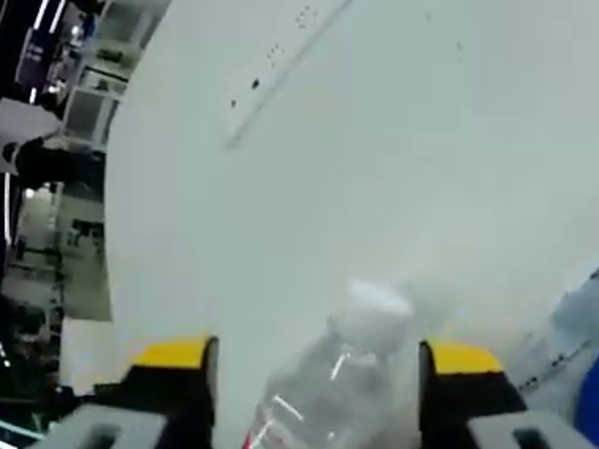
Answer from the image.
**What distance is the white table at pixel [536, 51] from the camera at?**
Close to 11.0 cm.

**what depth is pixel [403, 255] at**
Estimated at 15.6 cm.

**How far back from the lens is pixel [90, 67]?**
Looks like 256.3 cm.

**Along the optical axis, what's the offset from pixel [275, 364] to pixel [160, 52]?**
I'd say 33.9 cm.

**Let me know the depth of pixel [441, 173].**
About 14.6 cm from the camera.

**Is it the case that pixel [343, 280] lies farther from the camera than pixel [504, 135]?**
yes

